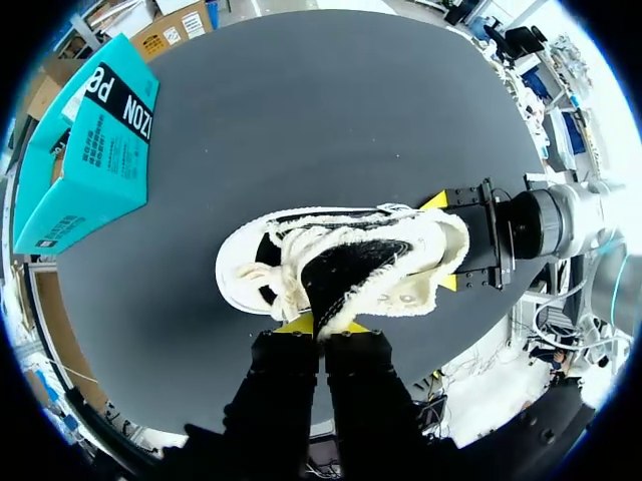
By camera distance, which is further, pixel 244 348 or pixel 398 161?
pixel 398 161

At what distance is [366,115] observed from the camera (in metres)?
0.238

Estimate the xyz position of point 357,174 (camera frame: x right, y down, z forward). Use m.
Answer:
(0.039, -0.069, 0.232)

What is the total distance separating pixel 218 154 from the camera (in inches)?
8.46

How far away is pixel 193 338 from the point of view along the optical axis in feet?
0.656

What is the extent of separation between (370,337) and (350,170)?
0.613 feet

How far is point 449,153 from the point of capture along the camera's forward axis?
0.825 ft

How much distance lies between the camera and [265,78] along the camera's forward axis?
0.741 ft

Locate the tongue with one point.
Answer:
[351, 276]

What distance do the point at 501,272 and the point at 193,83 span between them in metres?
0.484

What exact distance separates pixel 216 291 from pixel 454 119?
42.0cm

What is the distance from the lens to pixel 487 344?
113.4 cm

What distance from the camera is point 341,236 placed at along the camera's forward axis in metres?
0.146

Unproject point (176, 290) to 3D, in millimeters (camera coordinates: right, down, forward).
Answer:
(-174, 64, 201)

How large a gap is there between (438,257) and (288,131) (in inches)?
8.70

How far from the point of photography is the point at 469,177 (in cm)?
25.5

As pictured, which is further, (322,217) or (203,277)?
(203,277)
